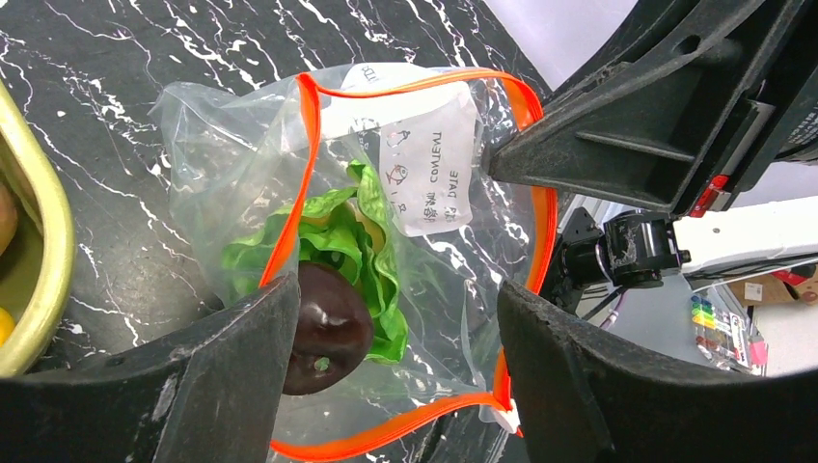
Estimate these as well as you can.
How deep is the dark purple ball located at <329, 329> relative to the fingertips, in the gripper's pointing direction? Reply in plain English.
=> The approach depth from the fingertips to the dark purple ball located at <329, 329> is about 1.0 centimetres.
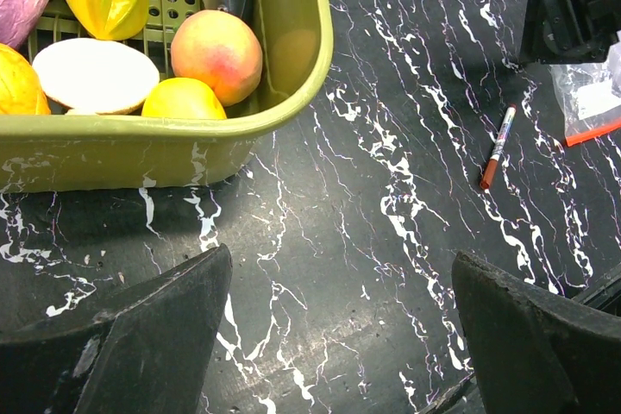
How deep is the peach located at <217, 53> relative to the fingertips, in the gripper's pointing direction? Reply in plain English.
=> The approach depth from the fingertips to the peach located at <217, 53> is about 18.4 centimetres.
